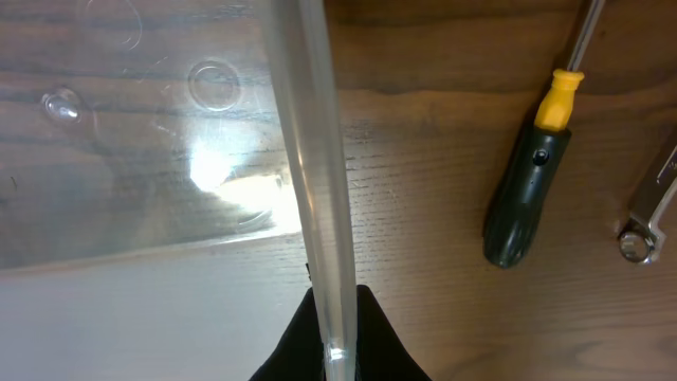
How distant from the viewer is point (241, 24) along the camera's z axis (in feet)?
0.412

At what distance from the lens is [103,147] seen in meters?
0.148

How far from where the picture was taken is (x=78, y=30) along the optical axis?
0.123 meters

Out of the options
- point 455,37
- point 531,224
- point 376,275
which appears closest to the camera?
point 455,37

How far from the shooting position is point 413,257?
196 mm

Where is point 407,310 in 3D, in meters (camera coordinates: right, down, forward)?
(0.047, 0.079, 0.222)

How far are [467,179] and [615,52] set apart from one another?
0.255ft

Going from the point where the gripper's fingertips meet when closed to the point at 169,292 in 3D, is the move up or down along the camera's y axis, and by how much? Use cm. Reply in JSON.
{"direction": "down", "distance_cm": 2.5}

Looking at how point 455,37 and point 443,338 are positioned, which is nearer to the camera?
point 455,37

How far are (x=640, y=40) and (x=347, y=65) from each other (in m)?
0.120

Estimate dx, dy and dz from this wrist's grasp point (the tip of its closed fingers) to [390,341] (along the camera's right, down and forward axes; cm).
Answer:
(1.1, -0.5, -2.9)

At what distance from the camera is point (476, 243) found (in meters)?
0.193

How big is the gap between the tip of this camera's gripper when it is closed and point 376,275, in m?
0.111

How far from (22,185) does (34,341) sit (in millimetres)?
122

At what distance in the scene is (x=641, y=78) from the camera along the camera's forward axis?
0.147 metres

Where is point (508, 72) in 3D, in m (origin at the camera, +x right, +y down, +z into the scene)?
(0.072, -0.048, 0.142)

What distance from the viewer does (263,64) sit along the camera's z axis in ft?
0.436

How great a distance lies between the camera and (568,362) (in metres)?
0.270

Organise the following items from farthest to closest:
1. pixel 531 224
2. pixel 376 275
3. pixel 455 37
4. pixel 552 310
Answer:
pixel 552 310 > pixel 376 275 > pixel 531 224 > pixel 455 37

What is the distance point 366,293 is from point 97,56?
0.428ft

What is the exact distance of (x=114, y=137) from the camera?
146 millimetres

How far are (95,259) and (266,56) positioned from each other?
14.2cm

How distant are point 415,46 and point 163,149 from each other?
0.114 m

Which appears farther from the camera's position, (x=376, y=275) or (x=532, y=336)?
(x=532, y=336)

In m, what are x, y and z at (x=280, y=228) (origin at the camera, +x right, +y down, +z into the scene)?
(-0.028, 0.020, 0.176)

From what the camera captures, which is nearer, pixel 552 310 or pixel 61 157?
pixel 61 157

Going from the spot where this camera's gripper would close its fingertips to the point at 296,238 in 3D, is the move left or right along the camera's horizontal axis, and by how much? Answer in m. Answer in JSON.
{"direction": "left", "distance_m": 0.020}
